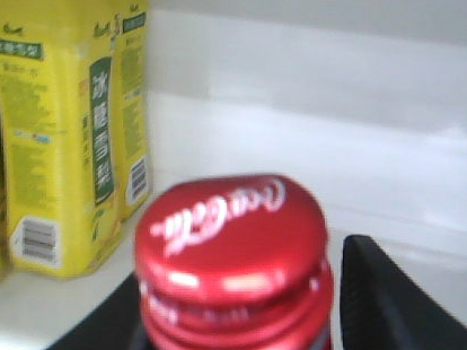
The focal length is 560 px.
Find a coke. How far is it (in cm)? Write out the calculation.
Pixel: (230, 235)
Endpoints: (142, 321), (332, 294)
Size in pixels = √((332 − 142)² + (321 − 294)²) = 192 px
Physical size ≈ 2.7 cm
Distance from the camera = focal length × physical size / size in pixels = 560 × 2.7 / 192 = 7.9 cm
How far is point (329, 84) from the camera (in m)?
0.39
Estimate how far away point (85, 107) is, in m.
0.32
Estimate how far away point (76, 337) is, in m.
0.08
